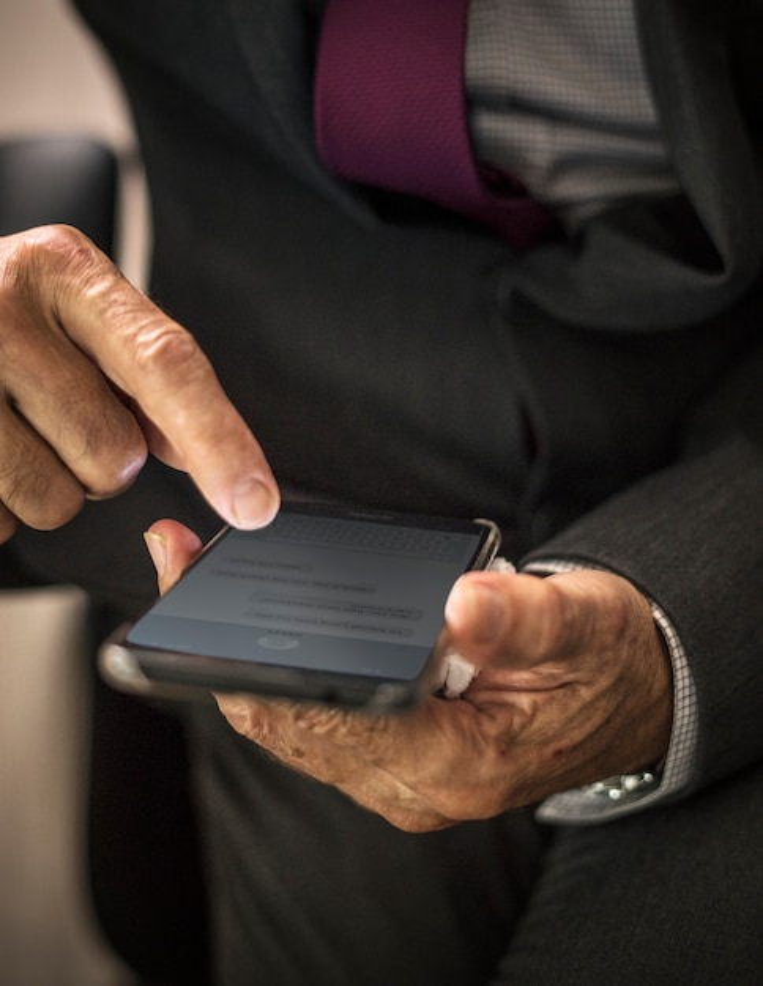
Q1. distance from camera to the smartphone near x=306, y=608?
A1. 44.7 cm

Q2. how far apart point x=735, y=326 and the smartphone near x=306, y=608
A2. 24.8 cm

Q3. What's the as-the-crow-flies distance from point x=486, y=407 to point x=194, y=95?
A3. 15.0 cm

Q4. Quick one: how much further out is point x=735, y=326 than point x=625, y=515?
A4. 8.3 cm

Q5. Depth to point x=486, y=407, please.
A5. 58.3 cm

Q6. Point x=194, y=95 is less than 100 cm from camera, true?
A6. yes

